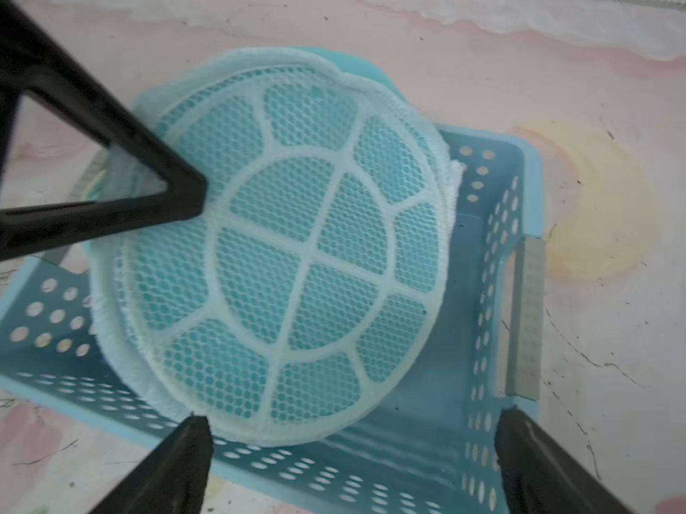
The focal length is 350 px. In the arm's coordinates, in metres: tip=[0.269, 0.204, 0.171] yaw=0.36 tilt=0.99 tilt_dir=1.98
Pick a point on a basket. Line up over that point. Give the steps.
Basket: at (402, 476)
Where the gripper would land: (369, 441)
Offset right in the picture ≈ 0.020 m
Offset up in the picture ≈ -0.018 m
Picture right, in the arm's axes = (cos(yaw), sin(yaw)) = (cos(0.36), sin(0.36)) = (0.936, 0.352)
Picture up, in the arm's axes = (-sin(yaw), cos(yaw)) = (-0.352, 0.936)
Move = offset right * picture right + offset up * picture up = 0.020 * (0.936, 0.352) + (-0.018) * (-0.352, 0.936) = (0.025, -0.010) m
Goal = tip + move = (0.269, 0.204) + (0.025, -0.010) = (0.294, 0.194) m
Length of the move = sqrt(0.025^2 + (-0.010)^2) = 0.027 m
Lined up to begin with (within 0.02 m)? 0.027 >= 0.02, so no
